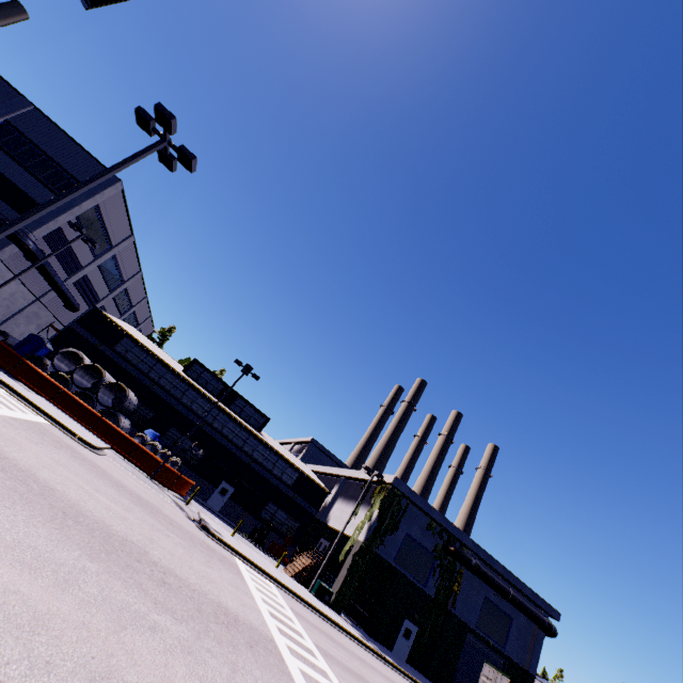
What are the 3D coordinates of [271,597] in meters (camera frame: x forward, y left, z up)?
(16.41, 3.36, -12.28)

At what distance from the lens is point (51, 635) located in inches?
183

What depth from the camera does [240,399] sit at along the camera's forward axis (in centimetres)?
3878

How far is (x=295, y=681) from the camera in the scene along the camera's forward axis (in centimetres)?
899

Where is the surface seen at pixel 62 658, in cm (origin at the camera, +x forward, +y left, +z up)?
(440, 360, -409)

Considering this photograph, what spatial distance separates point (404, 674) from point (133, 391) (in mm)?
30604

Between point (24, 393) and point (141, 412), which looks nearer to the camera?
point (24, 393)

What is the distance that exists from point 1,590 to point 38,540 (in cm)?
221

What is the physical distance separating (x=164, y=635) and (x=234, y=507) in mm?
30958

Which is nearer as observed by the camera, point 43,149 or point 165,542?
point 165,542

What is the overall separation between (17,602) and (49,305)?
35.9 m

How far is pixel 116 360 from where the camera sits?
105 ft

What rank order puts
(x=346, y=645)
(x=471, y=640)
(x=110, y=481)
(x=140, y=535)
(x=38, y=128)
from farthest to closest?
1. (x=471, y=640)
2. (x=38, y=128)
3. (x=346, y=645)
4. (x=110, y=481)
5. (x=140, y=535)

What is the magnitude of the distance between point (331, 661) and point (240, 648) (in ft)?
23.3

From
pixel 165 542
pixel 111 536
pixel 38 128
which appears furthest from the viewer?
pixel 38 128

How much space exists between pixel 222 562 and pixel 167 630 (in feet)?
33.5

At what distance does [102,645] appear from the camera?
5.17 m

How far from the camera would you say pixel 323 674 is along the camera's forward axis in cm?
1112

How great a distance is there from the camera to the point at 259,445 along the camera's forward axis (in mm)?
35406

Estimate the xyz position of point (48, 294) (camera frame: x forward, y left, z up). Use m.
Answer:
(30.05, 25.77, 4.18)

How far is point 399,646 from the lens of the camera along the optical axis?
2692 cm

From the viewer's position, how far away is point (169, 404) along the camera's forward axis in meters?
32.9

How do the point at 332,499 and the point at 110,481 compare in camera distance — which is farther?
the point at 332,499
